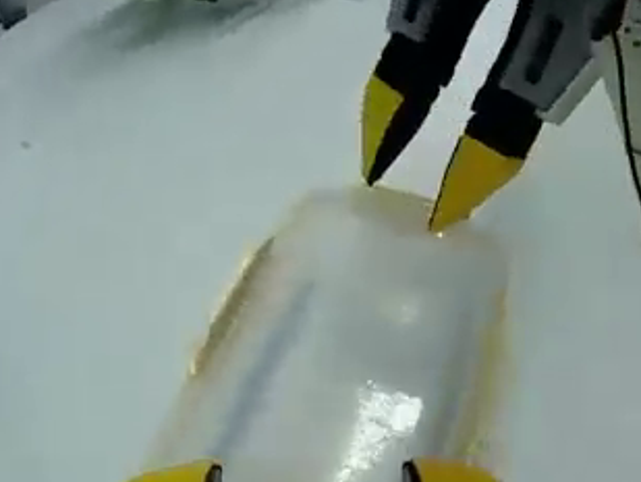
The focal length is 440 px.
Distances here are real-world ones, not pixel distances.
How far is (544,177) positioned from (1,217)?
49.0 cm

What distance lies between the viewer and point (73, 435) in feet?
0.684

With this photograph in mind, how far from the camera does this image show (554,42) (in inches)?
5.17

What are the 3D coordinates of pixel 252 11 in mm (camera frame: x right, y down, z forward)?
(-105, -347, 595)

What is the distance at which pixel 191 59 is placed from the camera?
1.619 feet

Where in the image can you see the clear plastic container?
(343,360)

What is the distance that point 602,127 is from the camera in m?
0.388

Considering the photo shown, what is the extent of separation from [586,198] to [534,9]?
24.1 centimetres

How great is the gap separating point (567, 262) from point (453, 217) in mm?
154

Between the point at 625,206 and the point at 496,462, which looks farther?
the point at 625,206

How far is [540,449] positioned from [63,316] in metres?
0.309

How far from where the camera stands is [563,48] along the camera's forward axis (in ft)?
0.424

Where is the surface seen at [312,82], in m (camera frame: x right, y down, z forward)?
(-0.009, -0.165, 0.437)

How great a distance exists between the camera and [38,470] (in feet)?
0.629

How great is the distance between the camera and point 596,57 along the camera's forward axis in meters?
0.125

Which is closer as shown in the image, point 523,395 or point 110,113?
point 523,395

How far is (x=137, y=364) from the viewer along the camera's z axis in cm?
23.9

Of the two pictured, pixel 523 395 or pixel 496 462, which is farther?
pixel 523 395
